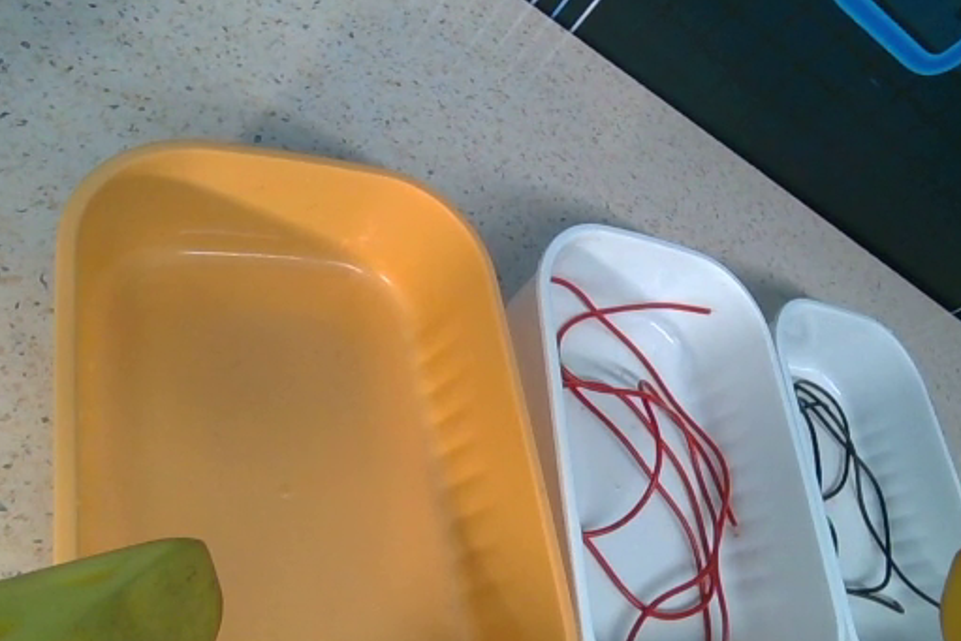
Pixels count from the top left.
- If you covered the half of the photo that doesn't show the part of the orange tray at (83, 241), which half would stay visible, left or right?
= left
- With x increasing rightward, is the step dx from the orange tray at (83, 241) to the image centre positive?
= yes
